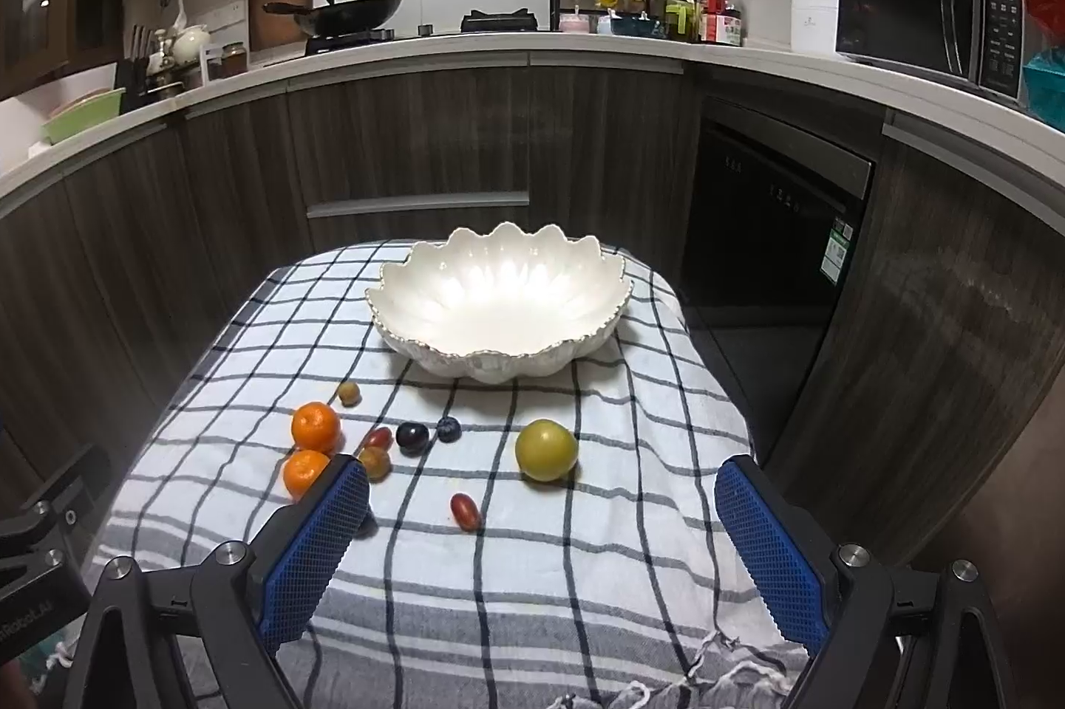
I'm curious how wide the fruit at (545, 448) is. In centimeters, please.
about 4.6 centimeters
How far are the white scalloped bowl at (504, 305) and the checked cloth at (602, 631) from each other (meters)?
about 0.393 meters
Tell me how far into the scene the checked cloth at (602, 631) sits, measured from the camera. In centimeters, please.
about 23.2 centimeters
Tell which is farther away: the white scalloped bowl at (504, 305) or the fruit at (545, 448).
the white scalloped bowl
